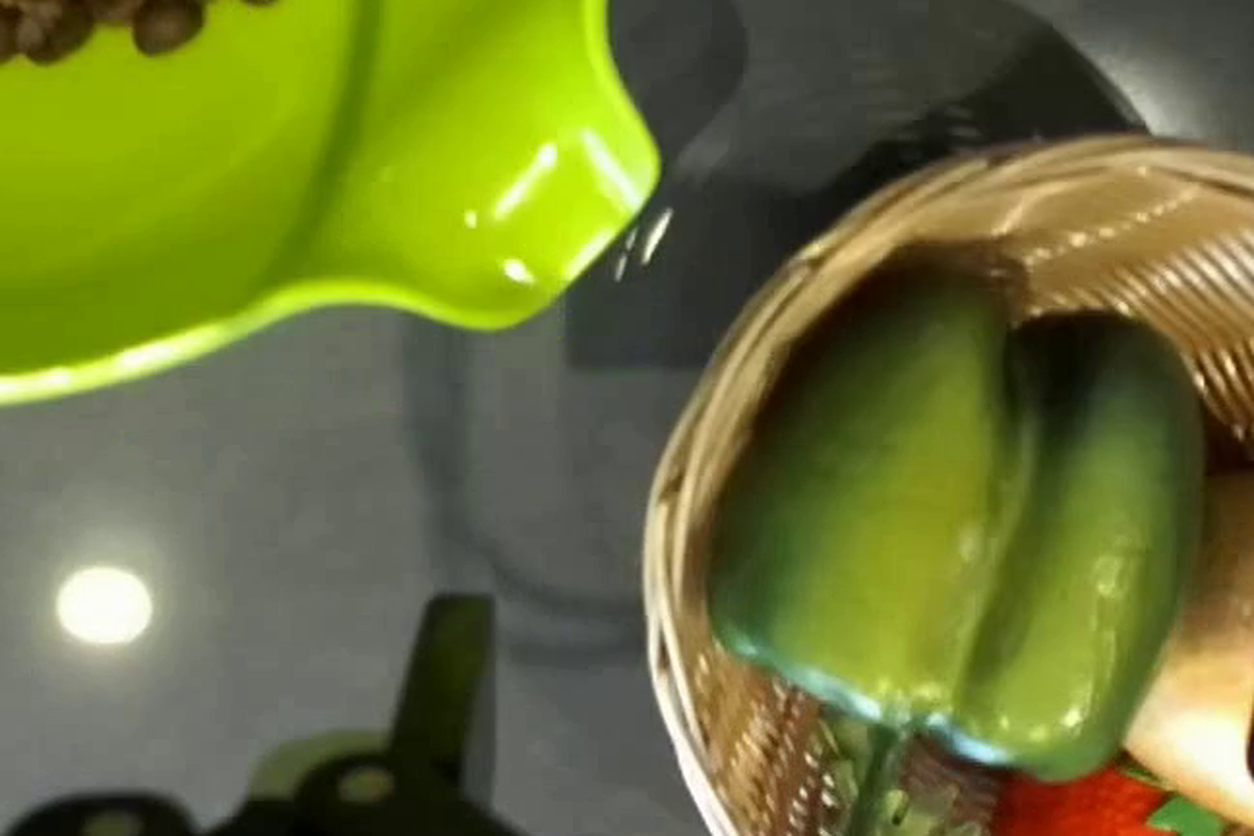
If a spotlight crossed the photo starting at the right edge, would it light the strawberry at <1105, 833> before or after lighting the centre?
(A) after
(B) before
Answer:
(B) before
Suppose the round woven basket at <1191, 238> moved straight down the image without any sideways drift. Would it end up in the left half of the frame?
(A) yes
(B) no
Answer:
(B) no
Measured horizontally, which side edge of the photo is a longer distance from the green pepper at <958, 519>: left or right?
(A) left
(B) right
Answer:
(A) left
